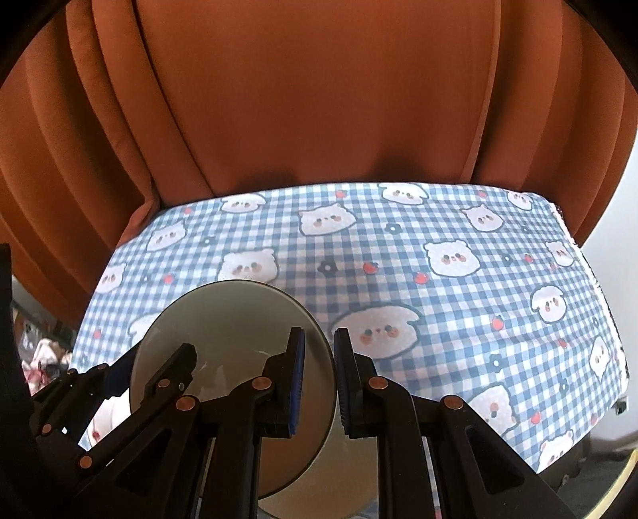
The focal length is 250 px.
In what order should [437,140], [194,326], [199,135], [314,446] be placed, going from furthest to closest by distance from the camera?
[437,140], [199,135], [194,326], [314,446]

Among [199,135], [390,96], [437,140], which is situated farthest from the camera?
[437,140]

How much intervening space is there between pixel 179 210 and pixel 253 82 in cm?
32.9

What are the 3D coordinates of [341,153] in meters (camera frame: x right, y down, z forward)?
(0.048, -0.237, 0.445)

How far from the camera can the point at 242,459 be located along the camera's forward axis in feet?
0.151

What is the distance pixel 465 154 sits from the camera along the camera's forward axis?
1.355 ft

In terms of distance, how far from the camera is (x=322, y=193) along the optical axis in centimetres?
48.4

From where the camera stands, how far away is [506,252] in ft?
1.202

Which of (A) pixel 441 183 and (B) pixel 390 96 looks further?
(A) pixel 441 183

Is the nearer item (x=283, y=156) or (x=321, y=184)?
(x=283, y=156)

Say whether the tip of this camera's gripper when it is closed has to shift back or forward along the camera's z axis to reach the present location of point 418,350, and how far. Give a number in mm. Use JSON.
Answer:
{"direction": "forward", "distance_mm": 150}

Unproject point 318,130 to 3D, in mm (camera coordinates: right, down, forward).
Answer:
(3, -264, 400)

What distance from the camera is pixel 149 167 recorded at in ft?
1.263

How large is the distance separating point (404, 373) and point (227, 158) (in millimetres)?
480

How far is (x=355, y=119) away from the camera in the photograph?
38.3 cm

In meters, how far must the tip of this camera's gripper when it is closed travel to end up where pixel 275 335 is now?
0.025

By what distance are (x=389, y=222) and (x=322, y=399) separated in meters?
0.374

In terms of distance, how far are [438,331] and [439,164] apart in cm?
36.7

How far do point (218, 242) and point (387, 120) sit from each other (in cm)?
38.9

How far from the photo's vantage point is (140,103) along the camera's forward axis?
0.879ft

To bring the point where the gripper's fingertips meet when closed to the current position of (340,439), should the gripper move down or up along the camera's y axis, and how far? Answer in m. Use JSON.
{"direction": "down", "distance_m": 0.144}

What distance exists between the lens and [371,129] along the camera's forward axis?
0.399m

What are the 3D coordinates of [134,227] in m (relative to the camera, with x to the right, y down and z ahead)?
(-0.416, -0.105, 0.442)

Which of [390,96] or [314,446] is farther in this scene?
[390,96]

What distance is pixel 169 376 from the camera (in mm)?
103

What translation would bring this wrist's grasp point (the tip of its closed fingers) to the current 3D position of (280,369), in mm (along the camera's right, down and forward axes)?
(-15, -1, -42)

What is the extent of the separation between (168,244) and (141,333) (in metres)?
0.196
